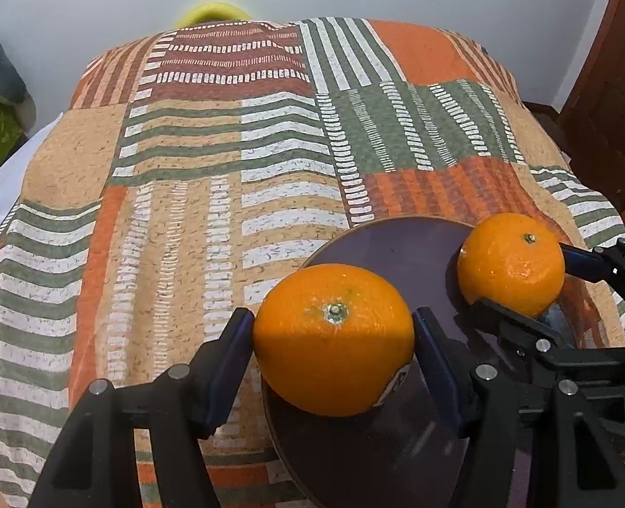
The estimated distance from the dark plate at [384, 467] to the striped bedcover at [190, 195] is 21.1 cm.
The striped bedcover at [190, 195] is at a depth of 20.5 cm.
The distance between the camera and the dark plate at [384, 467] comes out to 11.2 cm.
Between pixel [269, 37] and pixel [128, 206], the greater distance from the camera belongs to pixel [269, 37].
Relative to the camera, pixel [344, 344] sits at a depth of 9.4 cm.
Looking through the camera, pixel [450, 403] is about 6.7 cm away.
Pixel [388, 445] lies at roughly 12.0 cm from the camera.
